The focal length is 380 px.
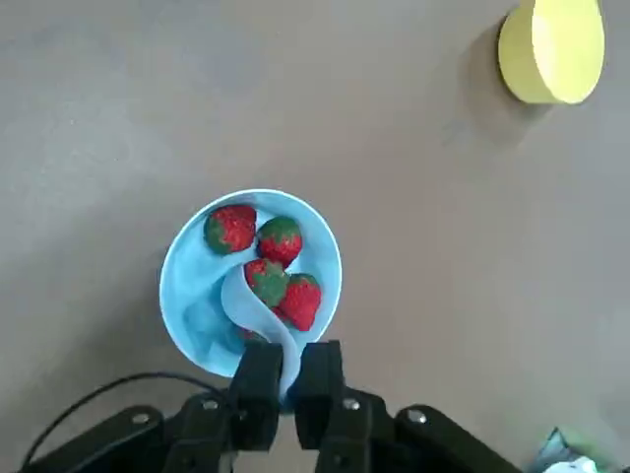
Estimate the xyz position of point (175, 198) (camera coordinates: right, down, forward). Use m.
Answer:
(-0.096, -0.028, 0.255)

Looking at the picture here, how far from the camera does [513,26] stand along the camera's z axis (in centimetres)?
36.2

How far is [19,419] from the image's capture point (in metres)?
0.225

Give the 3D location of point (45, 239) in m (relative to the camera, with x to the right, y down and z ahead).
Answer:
(-0.161, 0.000, 0.223)

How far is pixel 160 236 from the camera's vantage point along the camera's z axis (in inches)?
9.95

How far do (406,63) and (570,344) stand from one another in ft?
1.370

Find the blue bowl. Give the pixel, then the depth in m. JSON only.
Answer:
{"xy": [188, 286], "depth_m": 0.252}

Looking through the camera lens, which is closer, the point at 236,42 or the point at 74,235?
the point at 74,235

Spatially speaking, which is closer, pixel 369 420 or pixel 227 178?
pixel 369 420

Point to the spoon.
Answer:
(258, 301)

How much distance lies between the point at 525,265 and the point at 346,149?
268mm

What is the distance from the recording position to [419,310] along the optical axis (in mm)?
366

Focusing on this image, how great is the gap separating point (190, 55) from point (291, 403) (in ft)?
0.765

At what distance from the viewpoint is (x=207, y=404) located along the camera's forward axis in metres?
0.101

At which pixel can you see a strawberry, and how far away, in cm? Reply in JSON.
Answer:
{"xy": [267, 281], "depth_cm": 24.5}

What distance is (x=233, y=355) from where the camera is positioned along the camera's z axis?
0.252 m

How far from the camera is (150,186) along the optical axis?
0.247 meters

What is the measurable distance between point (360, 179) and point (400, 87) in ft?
0.302

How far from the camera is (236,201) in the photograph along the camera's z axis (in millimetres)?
244
